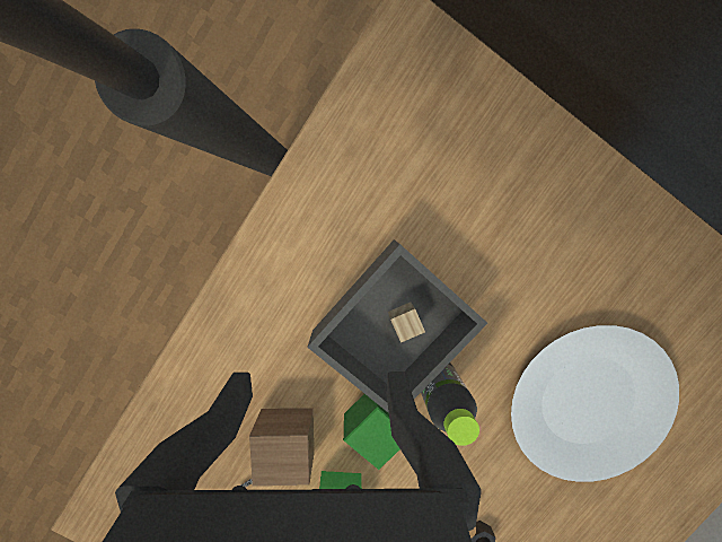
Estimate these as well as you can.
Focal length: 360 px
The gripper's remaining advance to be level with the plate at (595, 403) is 0.22 metres.
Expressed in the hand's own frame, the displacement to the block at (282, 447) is 0.06 metres to the left, 0.20 metres down and 0.16 metres forward.
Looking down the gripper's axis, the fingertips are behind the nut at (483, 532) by 0.17 metres.
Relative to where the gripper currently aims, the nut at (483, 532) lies 0.18 metres to the right and 0.36 metres down.
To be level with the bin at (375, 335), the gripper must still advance 0.23 metres.
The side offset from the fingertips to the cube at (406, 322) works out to 0.07 metres to the right.
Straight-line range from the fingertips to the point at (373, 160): 0.28 metres.
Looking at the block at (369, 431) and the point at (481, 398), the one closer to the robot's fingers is the block at (369, 431).
